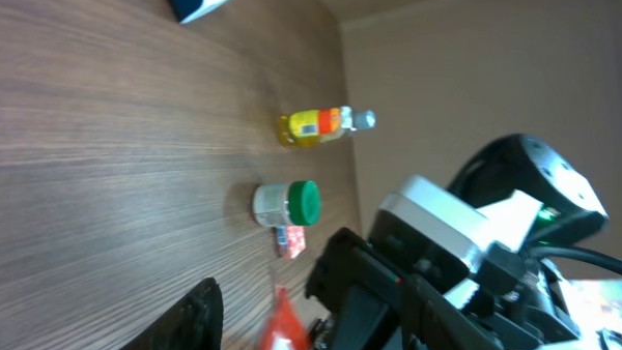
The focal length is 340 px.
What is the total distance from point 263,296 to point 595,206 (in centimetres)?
42.4

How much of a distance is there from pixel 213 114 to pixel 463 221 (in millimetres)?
368

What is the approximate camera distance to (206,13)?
0.437 metres

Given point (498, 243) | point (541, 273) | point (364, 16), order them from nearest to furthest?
point (498, 243)
point (541, 273)
point (364, 16)

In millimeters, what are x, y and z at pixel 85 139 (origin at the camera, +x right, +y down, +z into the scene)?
(-187, -30, 278)

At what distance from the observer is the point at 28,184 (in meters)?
0.238

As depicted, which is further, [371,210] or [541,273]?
[371,210]

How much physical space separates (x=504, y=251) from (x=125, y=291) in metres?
0.304

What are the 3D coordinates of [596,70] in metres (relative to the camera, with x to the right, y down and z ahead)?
(0.693, -0.253, 0.804)

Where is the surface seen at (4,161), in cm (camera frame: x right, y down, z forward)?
(-20.7, -1.0, 22.6)

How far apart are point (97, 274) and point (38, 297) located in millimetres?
43

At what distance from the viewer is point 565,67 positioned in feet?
2.704

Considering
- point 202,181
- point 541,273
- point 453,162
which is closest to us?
point 541,273

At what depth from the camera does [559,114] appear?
2.735 feet

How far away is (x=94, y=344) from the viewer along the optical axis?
0.270 metres

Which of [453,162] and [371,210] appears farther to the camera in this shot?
[371,210]

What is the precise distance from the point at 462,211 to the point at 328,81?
0.762 m

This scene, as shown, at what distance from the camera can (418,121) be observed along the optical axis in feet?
3.105

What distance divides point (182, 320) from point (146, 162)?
29.6 centimetres

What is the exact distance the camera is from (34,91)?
0.807ft

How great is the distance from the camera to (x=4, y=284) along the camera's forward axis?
22.1 cm

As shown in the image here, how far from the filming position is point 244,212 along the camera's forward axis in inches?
18.70

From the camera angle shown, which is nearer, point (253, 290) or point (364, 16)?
point (253, 290)
